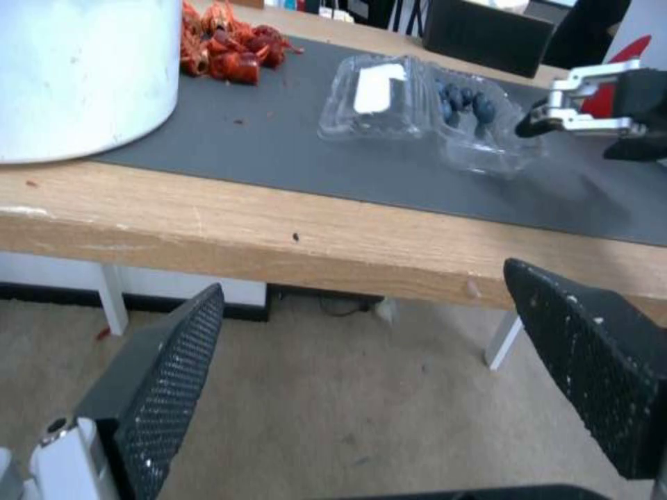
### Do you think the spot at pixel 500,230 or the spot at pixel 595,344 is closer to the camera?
The spot at pixel 595,344

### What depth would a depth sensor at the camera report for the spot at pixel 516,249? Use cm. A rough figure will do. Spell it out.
Twenty-five centimetres

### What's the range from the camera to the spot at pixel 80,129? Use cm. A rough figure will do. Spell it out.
Twenty-two centimetres

